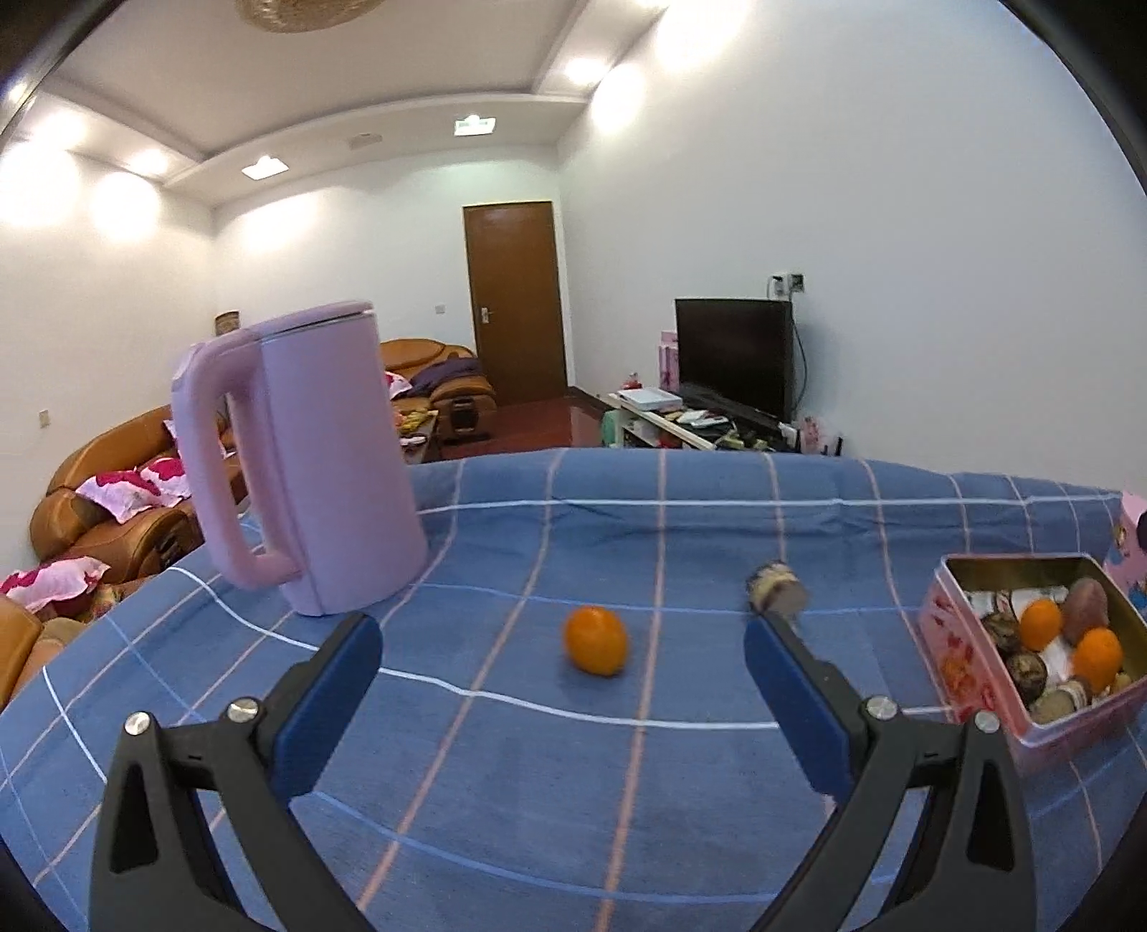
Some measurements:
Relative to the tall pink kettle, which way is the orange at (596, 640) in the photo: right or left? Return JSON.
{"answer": "right"}
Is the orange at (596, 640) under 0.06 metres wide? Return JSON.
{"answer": true}
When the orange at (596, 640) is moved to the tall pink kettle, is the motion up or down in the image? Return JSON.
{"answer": "up"}
